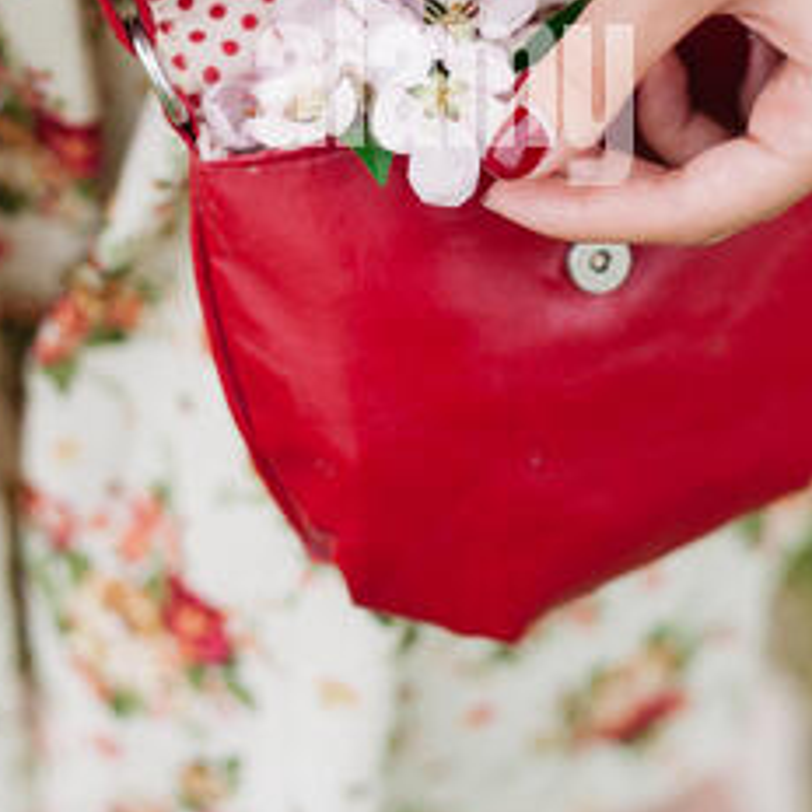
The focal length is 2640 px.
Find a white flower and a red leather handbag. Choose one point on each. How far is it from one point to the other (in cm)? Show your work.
White flower: pixel (446, 117), depth ~ 67.3 cm
Red leather handbag: pixel (467, 313), depth ~ 68.9 cm
Difference in the image plane ~ 5.1 cm
Depth difference = 68.9 - 67.3 = 1.6 cm
Distance = sqrt(difference in the image plane**2 + depth difference**2) = sqrt(5.1**2 + 1.6**2) = 5.3 cm
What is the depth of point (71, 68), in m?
0.761
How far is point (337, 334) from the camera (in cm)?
68.4
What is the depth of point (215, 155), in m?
0.681
